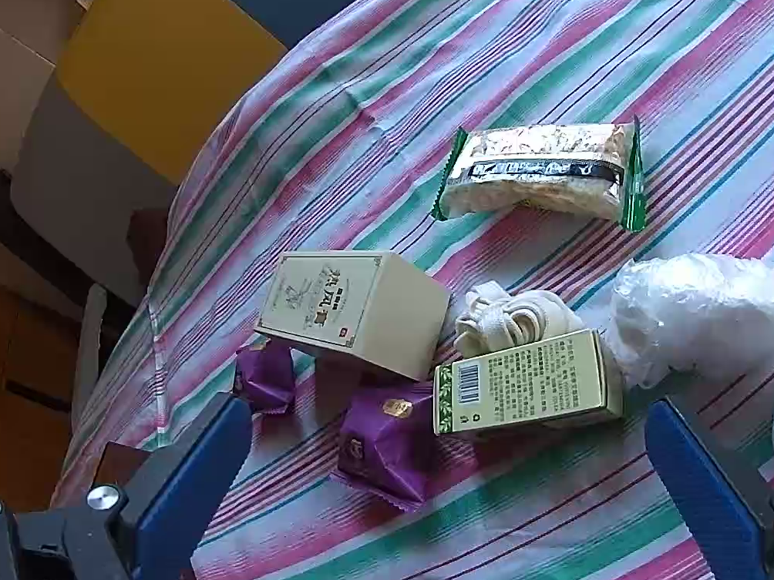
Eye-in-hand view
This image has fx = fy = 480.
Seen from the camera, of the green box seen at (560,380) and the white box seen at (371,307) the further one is the white box.
